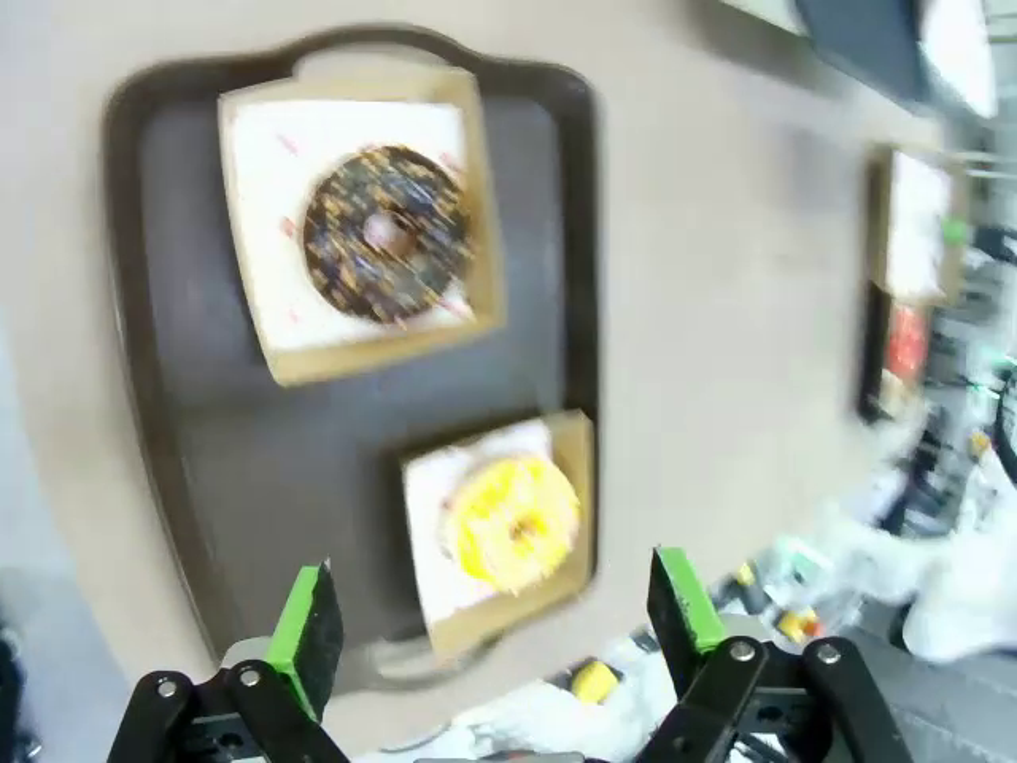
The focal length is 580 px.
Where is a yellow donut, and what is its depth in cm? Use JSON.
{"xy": [510, 528], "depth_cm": 36.5}
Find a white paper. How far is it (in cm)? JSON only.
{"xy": [288, 143], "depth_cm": 26.1}
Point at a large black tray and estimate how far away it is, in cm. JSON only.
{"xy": [274, 477], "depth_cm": 31.0}
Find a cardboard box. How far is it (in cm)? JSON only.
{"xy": [439, 83], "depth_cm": 27.7}
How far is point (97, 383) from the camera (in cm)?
24.8
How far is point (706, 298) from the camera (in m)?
0.47
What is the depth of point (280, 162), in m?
0.26
